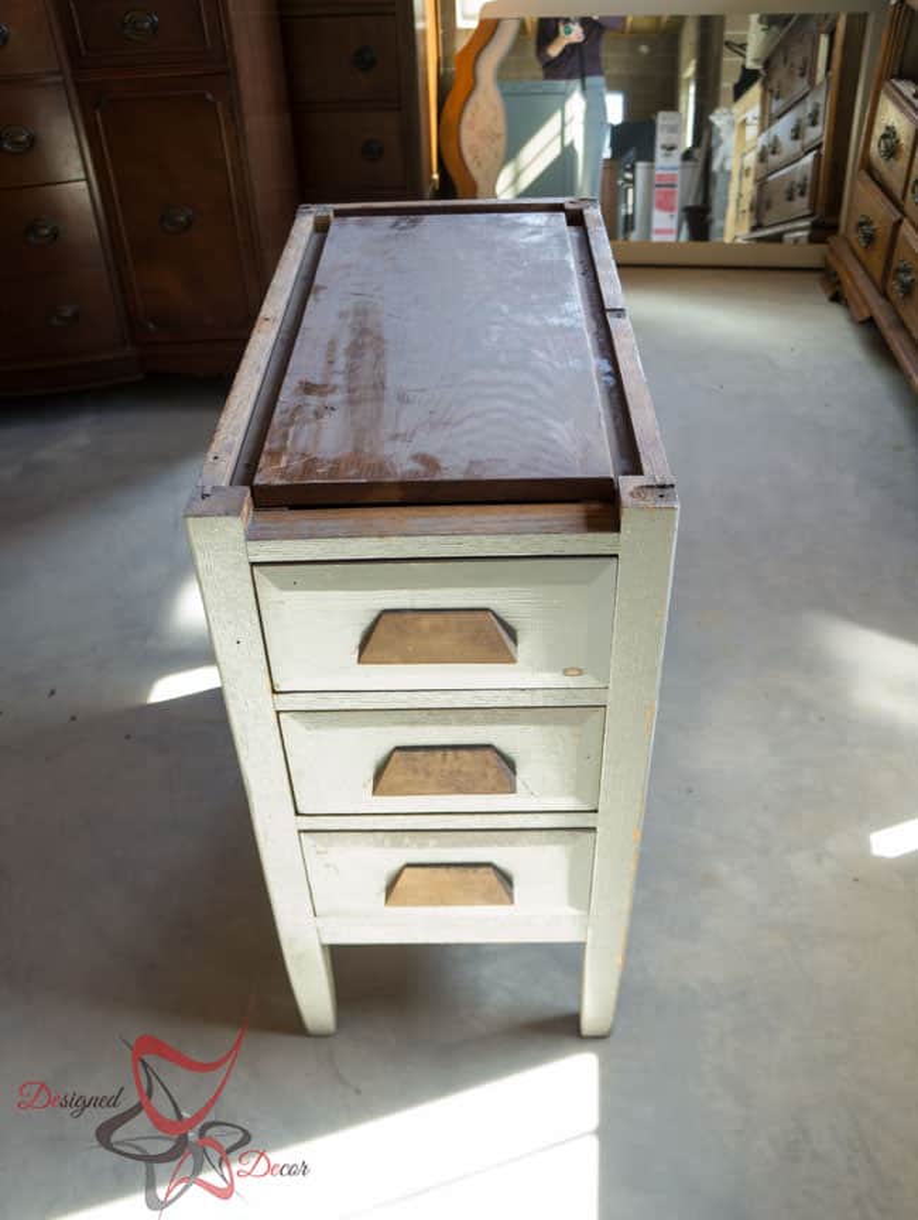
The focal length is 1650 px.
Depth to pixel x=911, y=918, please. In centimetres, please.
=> 197.3
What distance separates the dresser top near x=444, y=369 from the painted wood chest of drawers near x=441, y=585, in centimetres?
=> 28.4
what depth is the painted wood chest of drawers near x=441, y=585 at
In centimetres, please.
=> 145.4
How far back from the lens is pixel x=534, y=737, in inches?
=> 61.5
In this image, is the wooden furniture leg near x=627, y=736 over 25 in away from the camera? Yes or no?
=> yes
